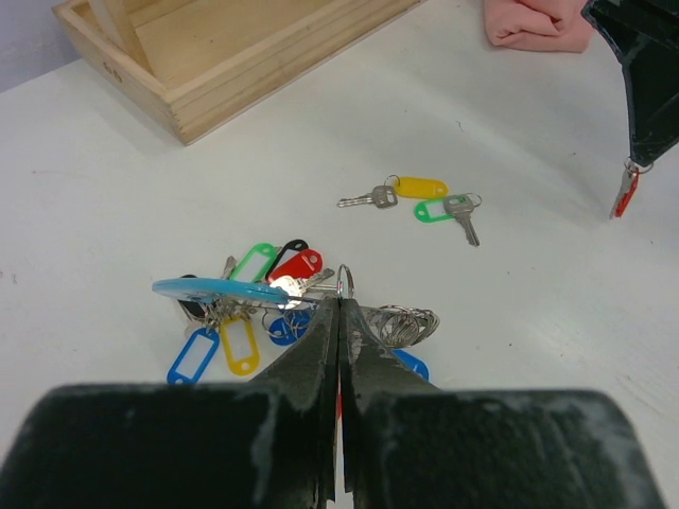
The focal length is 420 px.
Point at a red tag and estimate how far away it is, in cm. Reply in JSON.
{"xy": [305, 264], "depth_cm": 32.6}
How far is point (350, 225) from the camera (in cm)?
35.4
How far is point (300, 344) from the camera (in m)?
0.100
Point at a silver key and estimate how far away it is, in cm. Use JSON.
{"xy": [458, 206], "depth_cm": 35.8}
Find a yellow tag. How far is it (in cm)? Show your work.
Location: (237, 334)
Endpoints: (225, 351), (256, 342)
Size in pixels = √((256 − 225)² + (351 − 342)²) = 32 px
Physical size ≈ 2.2 cm
Distance from the camera = focal length × physical size ÷ size in pixels = 420 × 2.2 ÷ 32 = 28.9 cm
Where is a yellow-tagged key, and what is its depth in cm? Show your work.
Location: (408, 186)
Endpoints: (394, 186), (446, 190)
Size in pixels = √((446 − 394)² + (190 − 186)²) = 52 px
Physical size ≈ 4.7 cm
Distance from the camera = focal length × physical size ÷ size in pixels = 420 × 4.7 ÷ 52 = 38.0 cm
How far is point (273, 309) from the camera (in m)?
0.308
